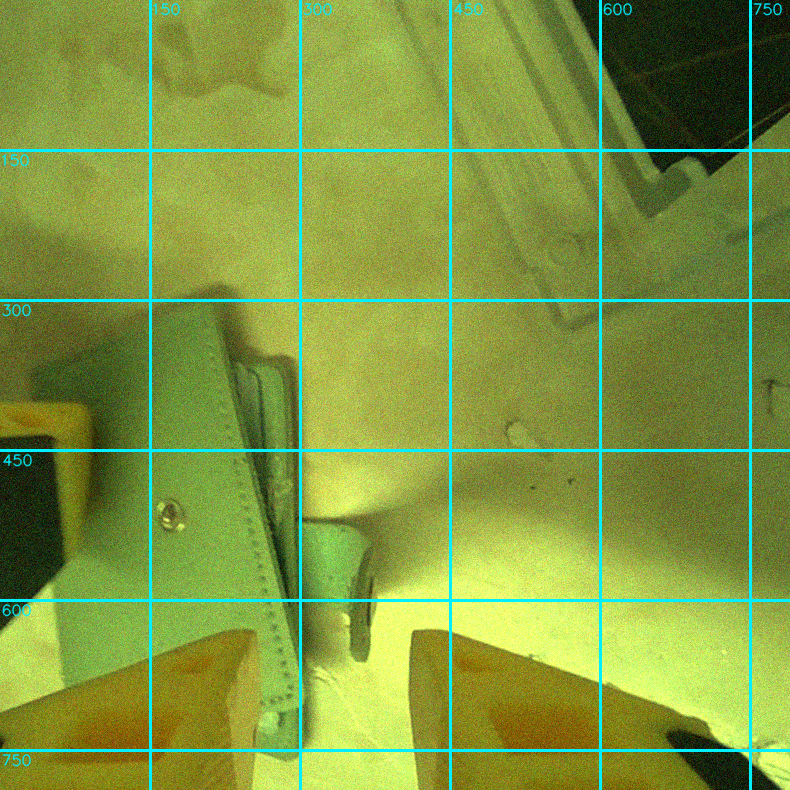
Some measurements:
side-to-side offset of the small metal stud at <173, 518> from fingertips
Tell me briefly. From here, 1.6 inches to the left.
